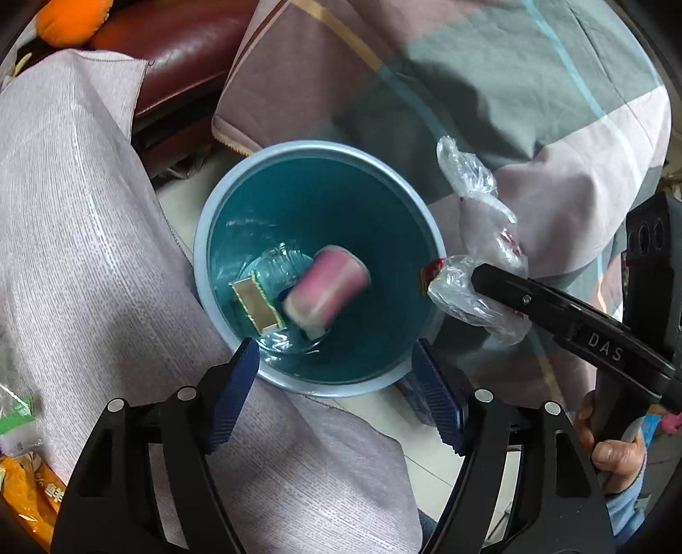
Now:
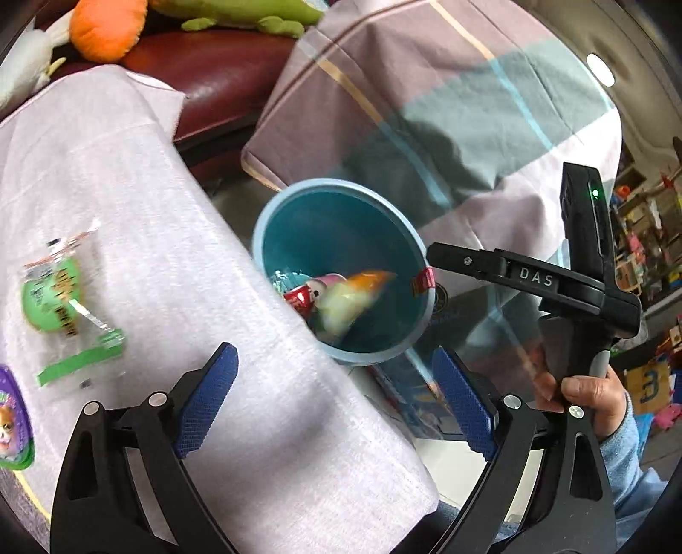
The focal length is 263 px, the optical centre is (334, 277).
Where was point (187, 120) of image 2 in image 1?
[151, 89]
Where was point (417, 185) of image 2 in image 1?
[430, 148]
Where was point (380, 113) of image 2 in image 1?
[376, 53]
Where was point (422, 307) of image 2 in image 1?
[430, 312]
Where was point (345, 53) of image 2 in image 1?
out of view
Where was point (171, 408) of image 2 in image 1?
on the gripper
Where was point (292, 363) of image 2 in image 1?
hidden
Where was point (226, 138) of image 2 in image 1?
[204, 102]
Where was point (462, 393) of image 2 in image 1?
on the gripper
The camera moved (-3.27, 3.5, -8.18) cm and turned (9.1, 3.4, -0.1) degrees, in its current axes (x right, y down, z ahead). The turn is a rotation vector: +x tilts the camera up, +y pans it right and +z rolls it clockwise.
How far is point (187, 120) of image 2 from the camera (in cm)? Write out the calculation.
Match in image 1: (151, 89)
Lens distortion: too large to triangulate
Estimated depth ≈ 36.1 cm
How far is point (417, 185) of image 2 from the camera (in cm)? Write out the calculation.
Match in image 1: (430, 148)
Lens distortion: too large to triangulate
Estimated depth ≈ 34.7 cm
